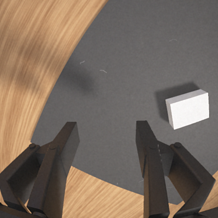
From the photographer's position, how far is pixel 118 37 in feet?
0.451

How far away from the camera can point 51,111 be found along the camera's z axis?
16.9 centimetres

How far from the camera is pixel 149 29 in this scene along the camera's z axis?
133 mm

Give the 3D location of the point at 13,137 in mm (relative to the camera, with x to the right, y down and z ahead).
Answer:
(-143, 42, 189)

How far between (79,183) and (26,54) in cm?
19.8

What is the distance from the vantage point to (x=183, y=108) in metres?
0.145

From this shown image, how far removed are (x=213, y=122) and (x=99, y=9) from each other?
0.199 metres

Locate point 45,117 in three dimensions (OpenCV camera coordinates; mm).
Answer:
(-78, 10, 172)

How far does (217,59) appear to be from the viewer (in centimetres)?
13.8

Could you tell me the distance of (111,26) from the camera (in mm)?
134

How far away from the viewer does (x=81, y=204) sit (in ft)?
0.788

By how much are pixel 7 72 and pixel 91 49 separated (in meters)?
0.112

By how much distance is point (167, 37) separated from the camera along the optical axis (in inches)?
5.31

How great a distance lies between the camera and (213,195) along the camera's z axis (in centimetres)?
23.8

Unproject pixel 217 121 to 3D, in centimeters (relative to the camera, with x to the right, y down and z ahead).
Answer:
(15.0, 1.8, 16.8)

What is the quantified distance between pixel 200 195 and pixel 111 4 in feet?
0.541
